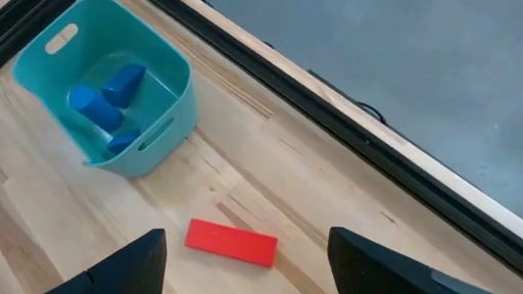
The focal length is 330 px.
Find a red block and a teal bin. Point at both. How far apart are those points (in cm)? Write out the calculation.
Red block: at (246, 245), depth ≈ 32.4 cm
Teal bin: at (114, 41), depth ≈ 43.6 cm
Difference in the image plane ≈ 29.9 cm
Depth difference = 43.6 − 32.4 = 11.2 cm
Distance = √(difference in the image plane² + depth difference²) = √(29.9² + 11.2²) = 31.9 cm
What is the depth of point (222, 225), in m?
0.336
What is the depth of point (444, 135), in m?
1.178
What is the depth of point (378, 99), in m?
1.273
